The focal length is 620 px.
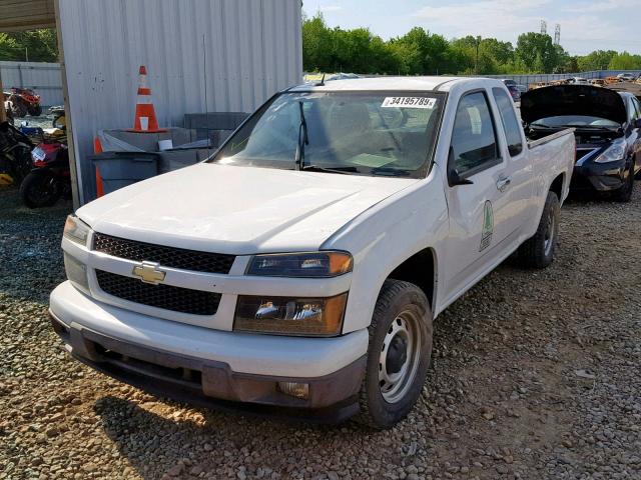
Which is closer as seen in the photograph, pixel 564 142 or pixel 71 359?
pixel 71 359

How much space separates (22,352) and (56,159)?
499 cm

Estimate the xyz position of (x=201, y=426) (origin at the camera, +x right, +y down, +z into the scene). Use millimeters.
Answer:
(-620, 976, 3246)

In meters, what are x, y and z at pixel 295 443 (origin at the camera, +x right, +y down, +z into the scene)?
(-0.12, 1.01, 3.09)

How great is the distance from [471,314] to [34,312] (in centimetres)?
334

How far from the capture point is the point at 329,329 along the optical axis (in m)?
2.64

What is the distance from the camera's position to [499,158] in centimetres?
445

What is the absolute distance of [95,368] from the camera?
121 inches

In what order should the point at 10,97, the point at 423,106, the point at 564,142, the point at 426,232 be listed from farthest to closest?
the point at 10,97, the point at 564,142, the point at 423,106, the point at 426,232

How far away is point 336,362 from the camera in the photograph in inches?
103

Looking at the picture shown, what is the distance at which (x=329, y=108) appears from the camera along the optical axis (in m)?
4.16

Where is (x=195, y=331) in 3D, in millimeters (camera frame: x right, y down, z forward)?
(-544, 400, 2713)

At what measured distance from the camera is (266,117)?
4484mm

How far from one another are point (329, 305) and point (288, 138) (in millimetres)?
1803

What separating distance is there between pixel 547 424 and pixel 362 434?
1.02 m

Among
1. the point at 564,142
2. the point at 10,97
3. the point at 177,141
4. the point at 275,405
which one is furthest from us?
the point at 10,97

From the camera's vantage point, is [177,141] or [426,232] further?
[177,141]

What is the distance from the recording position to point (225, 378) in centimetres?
259

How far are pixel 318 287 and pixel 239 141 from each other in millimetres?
2136

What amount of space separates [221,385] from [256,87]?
841 cm

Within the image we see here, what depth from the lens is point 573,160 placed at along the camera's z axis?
6.58 meters

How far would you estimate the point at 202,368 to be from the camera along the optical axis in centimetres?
262

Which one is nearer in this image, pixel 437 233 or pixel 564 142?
pixel 437 233
